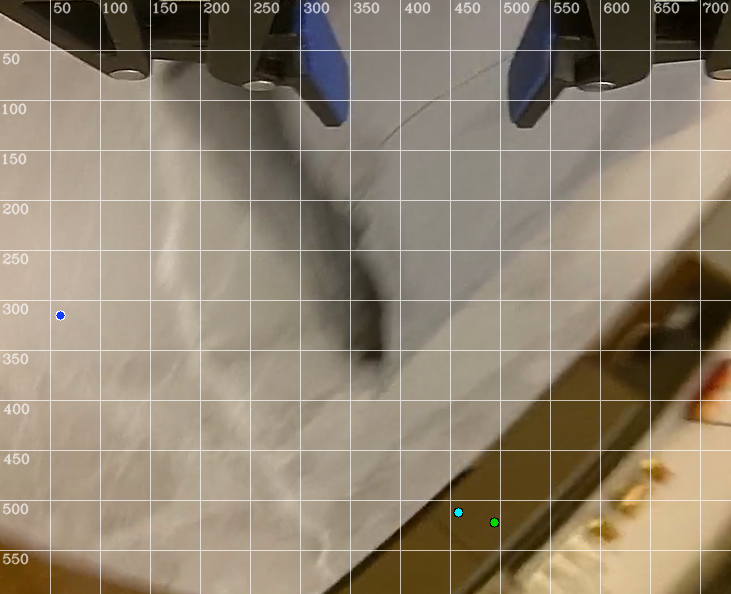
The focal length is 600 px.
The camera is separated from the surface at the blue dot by 21.5 cm.
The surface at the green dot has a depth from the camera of 133.9 cm.
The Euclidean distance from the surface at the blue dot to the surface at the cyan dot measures 131.2 cm.
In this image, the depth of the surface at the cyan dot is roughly 137.7 cm.
